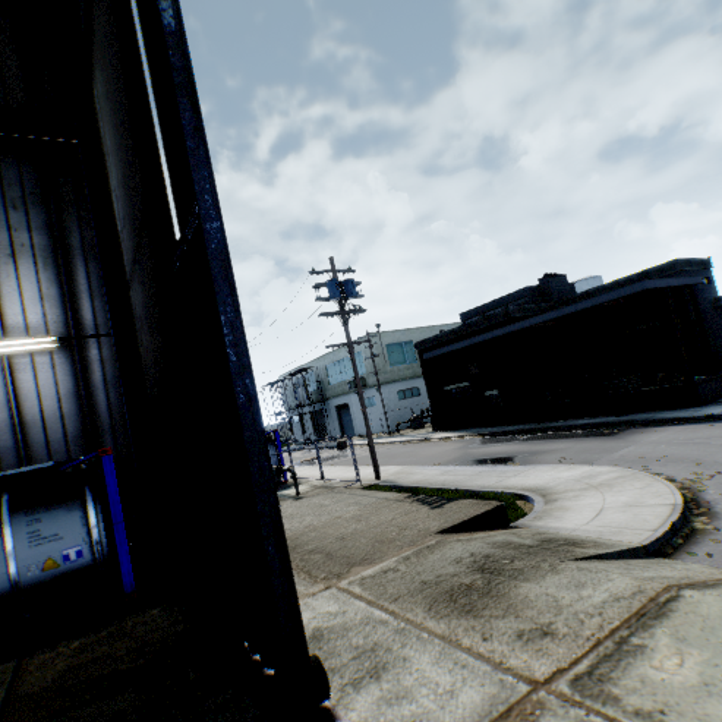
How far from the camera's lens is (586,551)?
7.20 m

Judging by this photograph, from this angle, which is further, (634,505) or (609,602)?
(634,505)

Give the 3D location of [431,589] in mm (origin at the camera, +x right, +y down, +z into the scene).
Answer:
(1012, 3247, 6594)

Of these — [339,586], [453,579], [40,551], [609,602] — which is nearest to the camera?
[609,602]

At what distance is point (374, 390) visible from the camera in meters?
47.1

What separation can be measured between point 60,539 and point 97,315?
598 cm

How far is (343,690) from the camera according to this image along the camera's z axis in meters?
4.69

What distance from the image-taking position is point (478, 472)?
16802 millimetres

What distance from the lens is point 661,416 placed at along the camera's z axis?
1991cm

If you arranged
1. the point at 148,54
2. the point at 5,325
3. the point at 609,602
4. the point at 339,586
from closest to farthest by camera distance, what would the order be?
the point at 609,602
the point at 148,54
the point at 339,586
the point at 5,325

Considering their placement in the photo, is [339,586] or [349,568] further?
[349,568]

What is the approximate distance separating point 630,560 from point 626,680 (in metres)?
3.72

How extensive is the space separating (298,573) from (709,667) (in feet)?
21.1

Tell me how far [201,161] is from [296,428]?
62.5 m

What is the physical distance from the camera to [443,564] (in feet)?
24.4

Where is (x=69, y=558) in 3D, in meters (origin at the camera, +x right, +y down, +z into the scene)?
(-5.55, 3.79, 9.10)

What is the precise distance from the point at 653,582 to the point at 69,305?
1348 centimetres

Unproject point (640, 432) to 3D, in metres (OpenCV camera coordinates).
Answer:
(11.22, 2.88, 18.39)

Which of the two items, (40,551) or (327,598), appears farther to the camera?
(40,551)

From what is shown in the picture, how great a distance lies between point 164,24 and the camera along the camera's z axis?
4.87 metres

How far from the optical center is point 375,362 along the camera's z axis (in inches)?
1810

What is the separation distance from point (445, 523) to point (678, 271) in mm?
21803

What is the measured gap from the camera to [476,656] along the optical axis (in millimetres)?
4730
